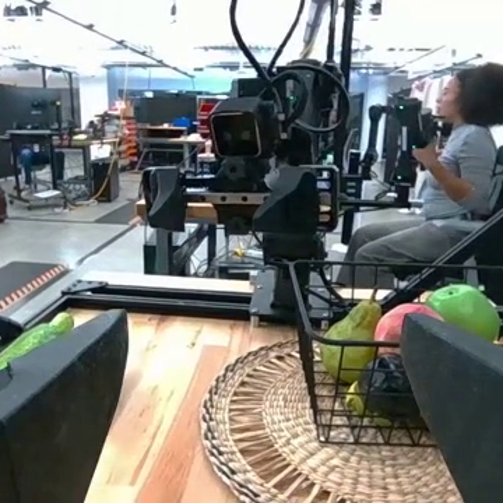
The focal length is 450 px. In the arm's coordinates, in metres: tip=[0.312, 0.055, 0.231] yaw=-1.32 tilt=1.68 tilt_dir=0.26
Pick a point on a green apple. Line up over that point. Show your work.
Green apple: pixel (461, 305)
Where the gripper would land: below the picture
Offset right in the picture ≈ 0.234 m
Offset up in the picture ≈ 0.356 m
Picture right, in the arm's axes = (cos(yaw), sin(yaw)) = (cos(-1.32), sin(-1.32)) = (0.248, -0.969)
Picture up, in the arm's axes = (-sin(yaw), cos(yaw)) = (0.969, 0.248)
Move = offset right × picture right + offset up × picture up = 0.234 × (0.248, -0.969) + 0.356 × (0.969, 0.248) = (0.403, -0.138) m
Goal = tip + move = (0.312, 0.055) + (0.403, -0.138) = (0.715, -0.083) m
Length of the move = √(0.403² + (-0.138)²) = 0.426 m
Lined up before moving (within 0.02 m)? 0.426 ≥ 0.02, so no
